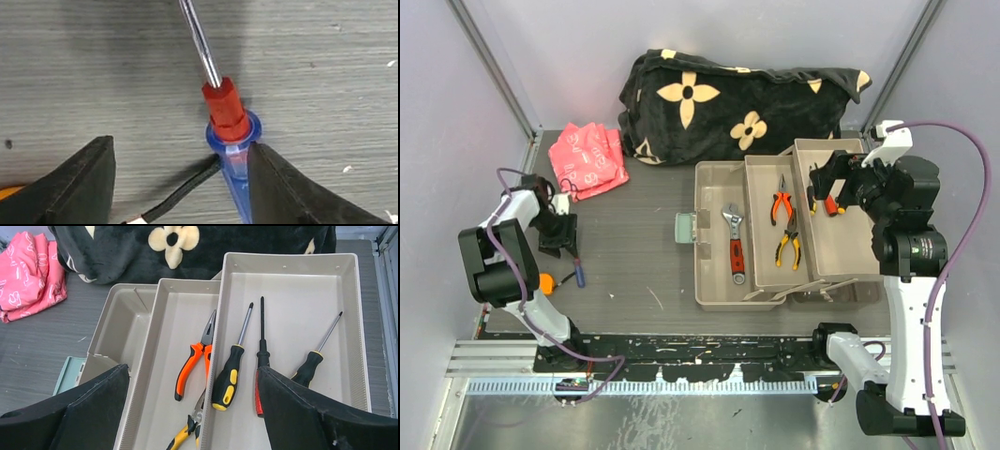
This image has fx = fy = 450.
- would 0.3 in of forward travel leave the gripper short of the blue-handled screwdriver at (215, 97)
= yes
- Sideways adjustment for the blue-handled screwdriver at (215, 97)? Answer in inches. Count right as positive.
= 0.5
